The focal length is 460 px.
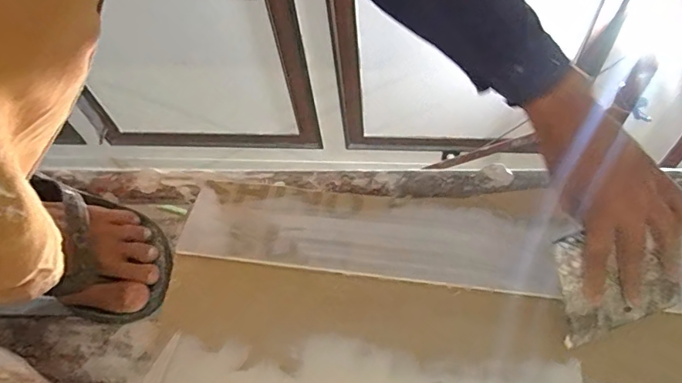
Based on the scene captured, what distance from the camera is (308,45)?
5.208ft

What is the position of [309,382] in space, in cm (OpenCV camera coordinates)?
(-2.4, 16.3, 41.5)

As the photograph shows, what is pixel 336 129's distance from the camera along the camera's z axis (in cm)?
194.6

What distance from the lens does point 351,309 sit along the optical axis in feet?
1.454

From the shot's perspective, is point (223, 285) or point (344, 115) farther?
point (344, 115)

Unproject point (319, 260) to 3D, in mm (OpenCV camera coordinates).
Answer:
(-19, 66, 461)

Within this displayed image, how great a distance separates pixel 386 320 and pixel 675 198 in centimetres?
26.6

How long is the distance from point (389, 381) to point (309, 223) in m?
0.169

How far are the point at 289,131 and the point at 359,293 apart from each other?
166.8 cm

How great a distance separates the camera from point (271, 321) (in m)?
0.444

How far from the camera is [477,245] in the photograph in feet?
1.504

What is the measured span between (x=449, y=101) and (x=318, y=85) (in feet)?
1.641

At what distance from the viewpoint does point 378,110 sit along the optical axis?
1.874 m

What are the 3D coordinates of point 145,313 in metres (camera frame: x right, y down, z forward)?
(-0.179, 0.112, 0.466)

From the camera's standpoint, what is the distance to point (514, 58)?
0.355m

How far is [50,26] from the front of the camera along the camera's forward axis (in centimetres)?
18.5

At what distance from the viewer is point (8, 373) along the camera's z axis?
445 millimetres

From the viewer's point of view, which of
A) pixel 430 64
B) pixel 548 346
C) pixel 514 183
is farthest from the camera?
pixel 430 64

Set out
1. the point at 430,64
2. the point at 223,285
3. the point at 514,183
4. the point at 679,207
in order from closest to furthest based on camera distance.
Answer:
the point at 679,207 → the point at 223,285 → the point at 514,183 → the point at 430,64

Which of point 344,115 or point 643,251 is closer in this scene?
point 643,251

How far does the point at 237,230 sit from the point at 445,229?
212mm

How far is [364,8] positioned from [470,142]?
2.285 feet

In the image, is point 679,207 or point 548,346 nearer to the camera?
point 679,207
